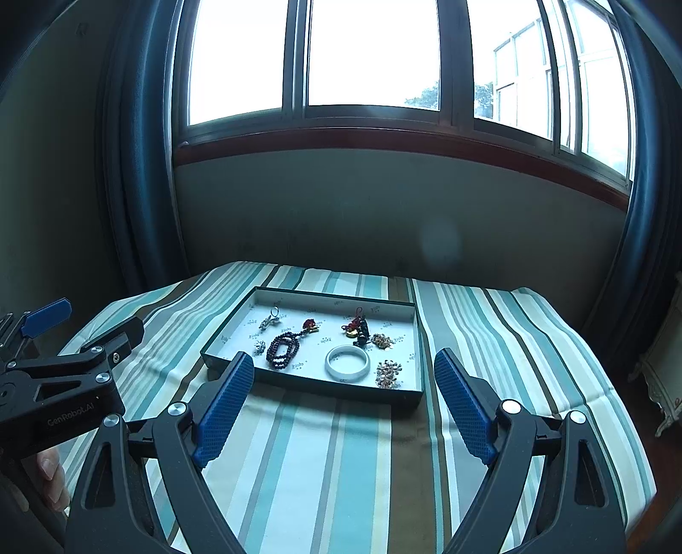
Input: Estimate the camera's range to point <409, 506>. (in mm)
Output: It's 196 millimeters away.
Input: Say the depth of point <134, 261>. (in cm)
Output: The depth is 73 centimeters.
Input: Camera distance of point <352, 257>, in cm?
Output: Depth: 92 centimeters.
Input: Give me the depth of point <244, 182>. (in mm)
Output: Estimated at 833 millimeters.
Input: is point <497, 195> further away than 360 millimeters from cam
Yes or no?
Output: yes
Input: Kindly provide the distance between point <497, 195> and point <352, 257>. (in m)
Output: Somewhere around 0.55 meters.
